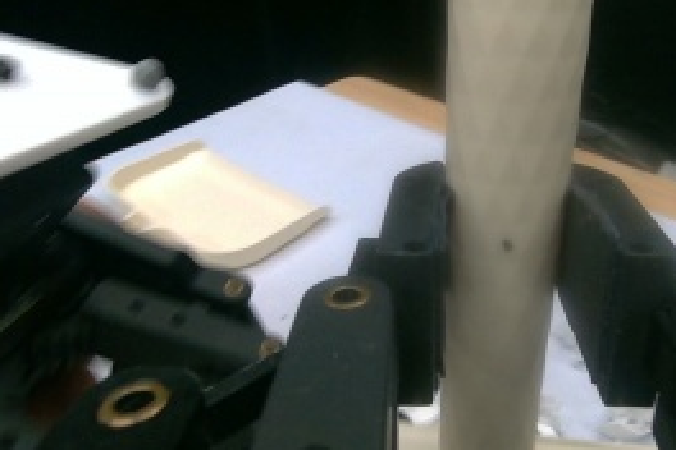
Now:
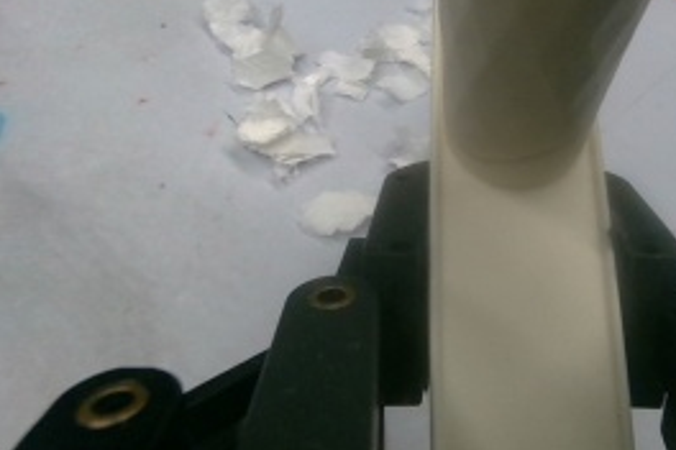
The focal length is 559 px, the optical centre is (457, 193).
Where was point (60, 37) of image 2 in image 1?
hidden
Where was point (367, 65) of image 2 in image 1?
hidden
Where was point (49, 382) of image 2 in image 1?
out of view
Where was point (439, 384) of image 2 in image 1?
moved
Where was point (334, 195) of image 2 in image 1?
out of view
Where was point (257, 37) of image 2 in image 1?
hidden
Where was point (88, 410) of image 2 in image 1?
on the gripper
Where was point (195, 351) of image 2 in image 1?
out of view
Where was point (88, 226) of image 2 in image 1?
out of view
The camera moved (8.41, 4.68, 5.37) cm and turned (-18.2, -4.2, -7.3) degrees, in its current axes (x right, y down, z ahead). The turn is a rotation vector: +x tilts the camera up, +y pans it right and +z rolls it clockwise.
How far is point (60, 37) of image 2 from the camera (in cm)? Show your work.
Match in image 1: hidden, so can't triangulate
Estimated depth ≈ 30.7 cm
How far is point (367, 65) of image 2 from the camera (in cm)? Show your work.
Match in image 1: hidden, so can't triangulate
Estimated depth ≈ 31.1 cm
